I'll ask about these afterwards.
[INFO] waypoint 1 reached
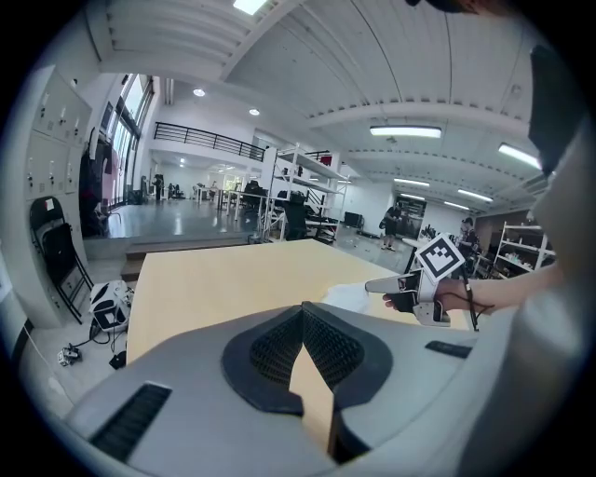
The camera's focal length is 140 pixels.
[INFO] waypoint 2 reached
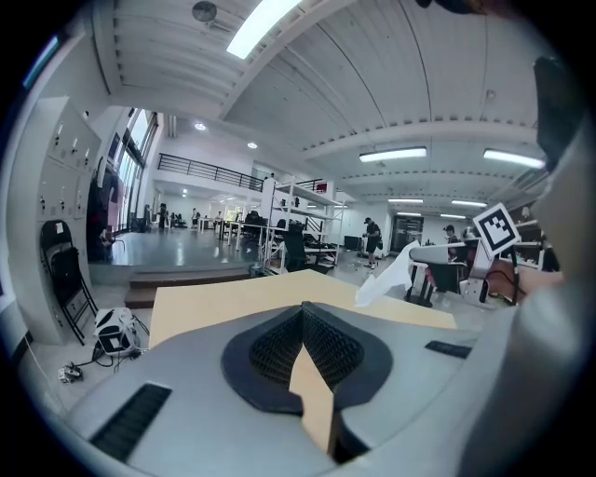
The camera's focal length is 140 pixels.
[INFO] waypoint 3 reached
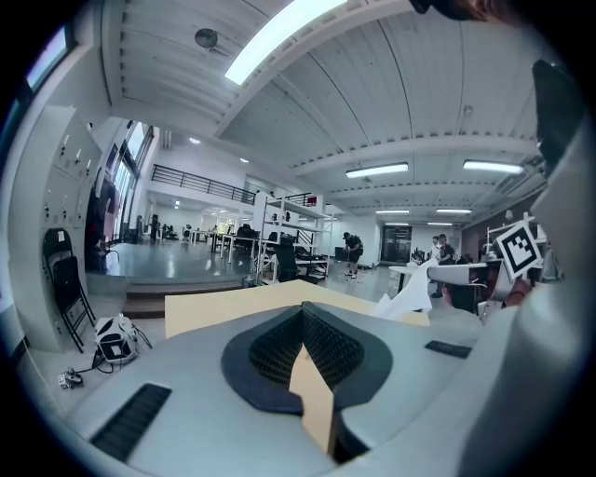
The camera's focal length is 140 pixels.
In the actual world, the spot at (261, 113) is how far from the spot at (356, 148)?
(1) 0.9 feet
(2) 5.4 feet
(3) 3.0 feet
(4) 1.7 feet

(2) 5.4 feet

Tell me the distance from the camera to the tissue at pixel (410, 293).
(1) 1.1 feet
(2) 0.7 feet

(2) 0.7 feet

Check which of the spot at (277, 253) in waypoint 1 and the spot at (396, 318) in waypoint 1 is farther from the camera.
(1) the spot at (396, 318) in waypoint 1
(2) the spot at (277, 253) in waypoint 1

(2) the spot at (277, 253) in waypoint 1

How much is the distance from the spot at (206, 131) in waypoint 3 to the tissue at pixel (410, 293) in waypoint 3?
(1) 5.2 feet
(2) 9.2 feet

(2) 9.2 feet

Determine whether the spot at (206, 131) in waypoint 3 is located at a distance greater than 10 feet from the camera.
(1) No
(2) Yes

(1) No

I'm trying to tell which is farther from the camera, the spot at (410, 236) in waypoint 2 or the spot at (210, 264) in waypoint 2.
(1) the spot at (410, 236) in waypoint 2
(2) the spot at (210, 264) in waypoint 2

(1) the spot at (410, 236) in waypoint 2

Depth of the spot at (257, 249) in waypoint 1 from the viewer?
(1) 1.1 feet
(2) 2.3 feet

(2) 2.3 feet

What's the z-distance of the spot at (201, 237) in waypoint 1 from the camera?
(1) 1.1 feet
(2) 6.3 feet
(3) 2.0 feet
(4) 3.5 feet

(2) 6.3 feet

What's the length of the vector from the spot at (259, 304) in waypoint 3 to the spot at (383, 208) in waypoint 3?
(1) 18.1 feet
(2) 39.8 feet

(1) 18.1 feet

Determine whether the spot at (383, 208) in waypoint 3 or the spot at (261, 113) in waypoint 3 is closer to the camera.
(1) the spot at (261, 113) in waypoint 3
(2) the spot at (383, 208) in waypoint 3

(1) the spot at (261, 113) in waypoint 3

